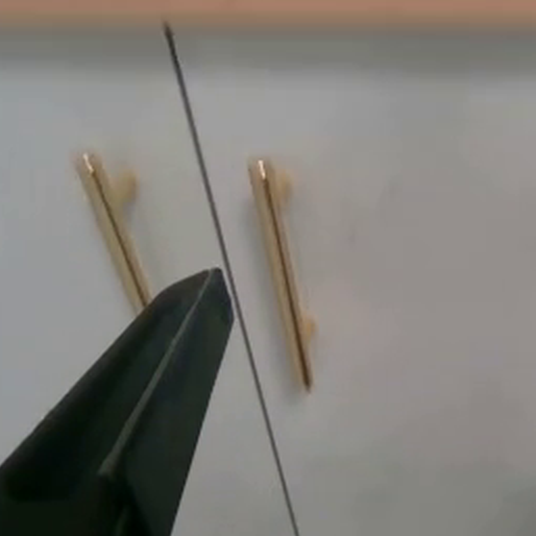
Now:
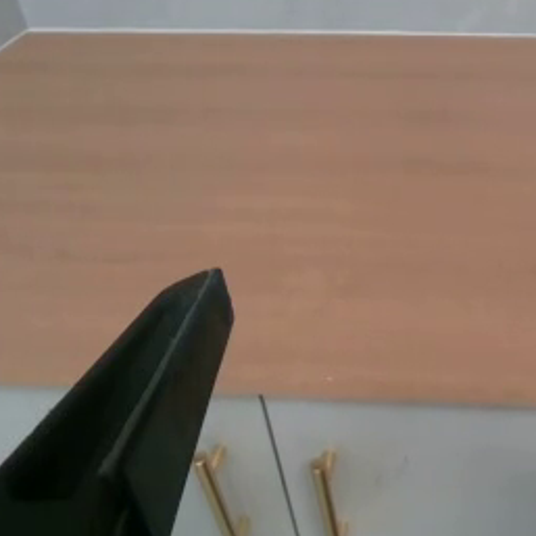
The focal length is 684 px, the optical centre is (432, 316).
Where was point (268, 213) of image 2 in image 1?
out of view
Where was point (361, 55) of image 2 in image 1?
out of view
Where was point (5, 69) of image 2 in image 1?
out of view
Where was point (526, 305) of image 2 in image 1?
out of view
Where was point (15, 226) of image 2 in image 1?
out of view
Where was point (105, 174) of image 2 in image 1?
out of view
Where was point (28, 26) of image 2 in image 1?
out of view
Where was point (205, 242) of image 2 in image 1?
out of view
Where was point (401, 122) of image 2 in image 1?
out of view
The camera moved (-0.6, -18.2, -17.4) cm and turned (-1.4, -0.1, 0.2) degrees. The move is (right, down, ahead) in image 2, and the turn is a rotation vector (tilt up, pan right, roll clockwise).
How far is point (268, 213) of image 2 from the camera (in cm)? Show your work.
Same point in image 1: out of view, so can't triangulate
Estimated depth: about 54.3 cm
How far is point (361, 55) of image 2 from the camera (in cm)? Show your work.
Same point in image 1: out of view, so can't triangulate
Estimated depth: about 80.7 cm
